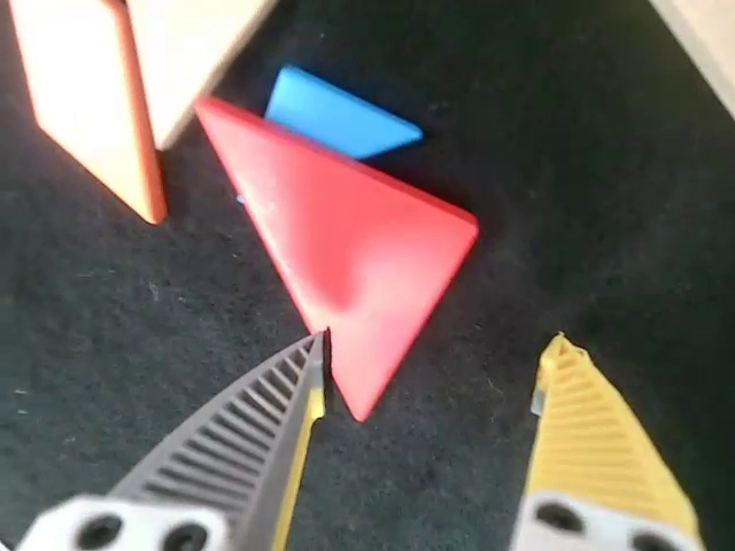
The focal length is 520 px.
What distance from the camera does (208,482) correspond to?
0.267ft

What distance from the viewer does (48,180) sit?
142 millimetres

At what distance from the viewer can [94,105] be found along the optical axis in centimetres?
12.4

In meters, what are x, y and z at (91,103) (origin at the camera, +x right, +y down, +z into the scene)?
(-0.062, -0.039, 0.124)

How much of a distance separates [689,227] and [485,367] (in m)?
0.062

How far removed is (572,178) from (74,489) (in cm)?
18.9

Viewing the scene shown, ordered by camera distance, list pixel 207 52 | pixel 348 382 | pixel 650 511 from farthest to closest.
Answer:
pixel 348 382, pixel 207 52, pixel 650 511

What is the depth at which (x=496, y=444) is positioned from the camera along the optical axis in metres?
0.157

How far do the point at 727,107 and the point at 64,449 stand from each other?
0.215 m

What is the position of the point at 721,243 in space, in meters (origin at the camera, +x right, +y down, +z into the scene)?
(0.091, -0.006, 0.129)

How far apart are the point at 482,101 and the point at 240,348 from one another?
9.5cm

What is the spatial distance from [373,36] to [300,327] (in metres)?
0.079

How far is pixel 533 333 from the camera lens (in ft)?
0.469

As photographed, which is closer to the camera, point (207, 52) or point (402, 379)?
point (207, 52)

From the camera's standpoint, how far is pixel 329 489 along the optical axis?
0.171 meters

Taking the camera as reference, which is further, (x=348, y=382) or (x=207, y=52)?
(x=348, y=382)

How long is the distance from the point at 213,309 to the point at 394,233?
2.38 inches

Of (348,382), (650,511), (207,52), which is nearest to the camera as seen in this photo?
(650,511)

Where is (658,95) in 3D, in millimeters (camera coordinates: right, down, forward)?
(69, -39, 119)

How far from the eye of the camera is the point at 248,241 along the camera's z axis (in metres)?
0.142

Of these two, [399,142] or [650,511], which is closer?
[650,511]

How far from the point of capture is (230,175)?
0.136m

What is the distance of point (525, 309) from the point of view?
0.462ft
